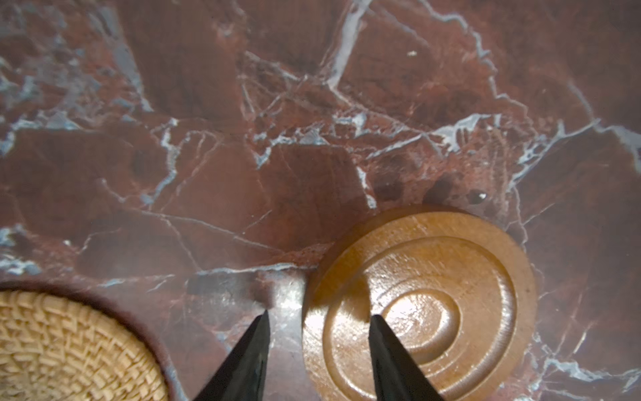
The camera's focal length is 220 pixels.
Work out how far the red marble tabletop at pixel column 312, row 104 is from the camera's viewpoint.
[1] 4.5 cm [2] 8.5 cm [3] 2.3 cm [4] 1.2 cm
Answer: 2
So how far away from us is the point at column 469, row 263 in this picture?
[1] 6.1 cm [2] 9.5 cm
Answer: 2
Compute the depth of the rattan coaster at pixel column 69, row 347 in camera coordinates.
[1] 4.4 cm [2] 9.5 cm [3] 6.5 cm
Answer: 2
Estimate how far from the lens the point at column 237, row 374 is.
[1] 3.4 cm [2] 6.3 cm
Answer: 2
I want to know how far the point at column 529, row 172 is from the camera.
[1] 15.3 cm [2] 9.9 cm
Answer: 2
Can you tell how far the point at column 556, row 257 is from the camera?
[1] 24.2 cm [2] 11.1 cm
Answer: 2
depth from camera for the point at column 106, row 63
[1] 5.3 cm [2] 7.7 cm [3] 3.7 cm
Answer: 2
